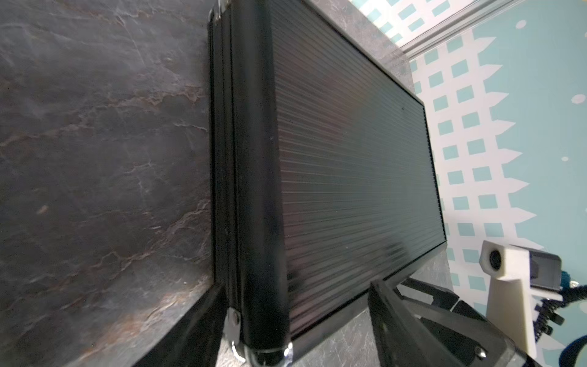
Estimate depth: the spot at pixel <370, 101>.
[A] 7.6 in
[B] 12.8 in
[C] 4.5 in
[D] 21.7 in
A
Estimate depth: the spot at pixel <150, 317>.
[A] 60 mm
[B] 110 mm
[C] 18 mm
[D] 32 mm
B
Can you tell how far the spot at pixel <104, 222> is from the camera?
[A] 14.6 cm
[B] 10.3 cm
B
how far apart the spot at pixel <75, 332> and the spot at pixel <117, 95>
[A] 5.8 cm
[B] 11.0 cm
B
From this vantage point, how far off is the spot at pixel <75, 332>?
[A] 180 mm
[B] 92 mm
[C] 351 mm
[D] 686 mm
B
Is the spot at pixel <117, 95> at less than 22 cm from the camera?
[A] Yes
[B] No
A
